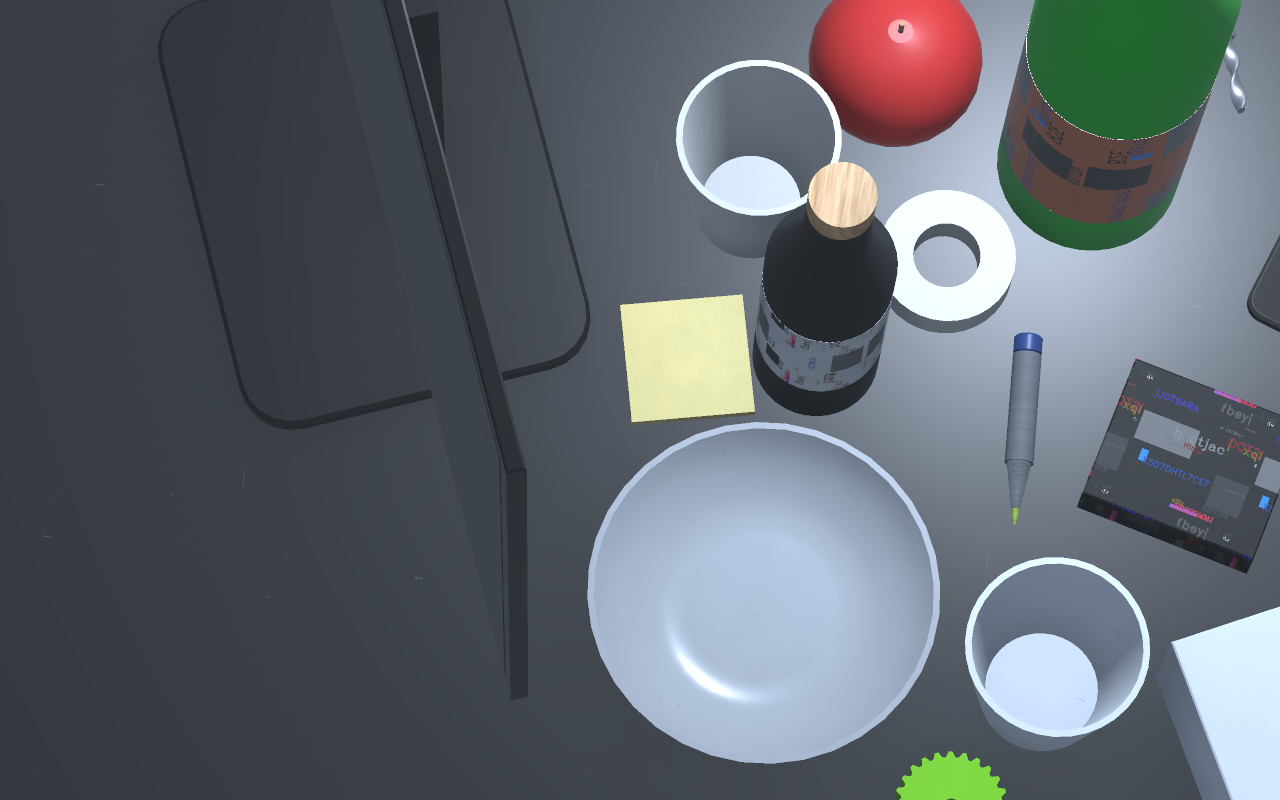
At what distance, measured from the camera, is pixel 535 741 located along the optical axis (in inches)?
94.75

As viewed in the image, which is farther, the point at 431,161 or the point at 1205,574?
the point at 1205,574

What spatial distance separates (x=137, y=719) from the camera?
2.406 meters

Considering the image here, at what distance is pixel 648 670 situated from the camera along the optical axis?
7.884 feet

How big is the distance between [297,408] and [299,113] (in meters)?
0.147

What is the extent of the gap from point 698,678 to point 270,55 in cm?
36.8

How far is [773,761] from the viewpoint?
2374 millimetres

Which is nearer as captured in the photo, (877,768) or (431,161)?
(431,161)

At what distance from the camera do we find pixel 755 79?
7.930ft

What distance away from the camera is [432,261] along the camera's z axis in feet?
6.821

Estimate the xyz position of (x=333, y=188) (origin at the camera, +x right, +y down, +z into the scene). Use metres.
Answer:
(-0.146, -0.101, 2.474)

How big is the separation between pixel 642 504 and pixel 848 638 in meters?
0.114

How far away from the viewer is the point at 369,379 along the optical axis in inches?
96.30

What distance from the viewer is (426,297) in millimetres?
2181

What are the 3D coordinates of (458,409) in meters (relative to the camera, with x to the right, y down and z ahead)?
(-0.075, 0.004, 2.145)

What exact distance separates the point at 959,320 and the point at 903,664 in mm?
171

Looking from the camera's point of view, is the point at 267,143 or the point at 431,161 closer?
the point at 431,161
